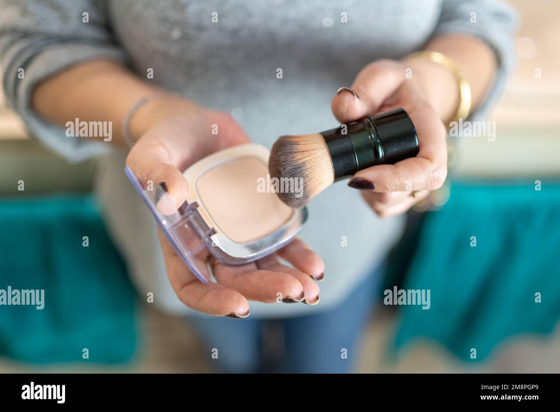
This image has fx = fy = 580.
Compute the real length of the makeup brush near <340, 153>. In centimetres, please.
around 8.3 centimetres
Which one is more in the foreground, the gold bangle bracelet near <458, 76> or the blue jeans near <295, 338>?
the gold bangle bracelet
distance camera the makeup brush near <340, 153>
In centimetres, please.
around 31.5 centimetres
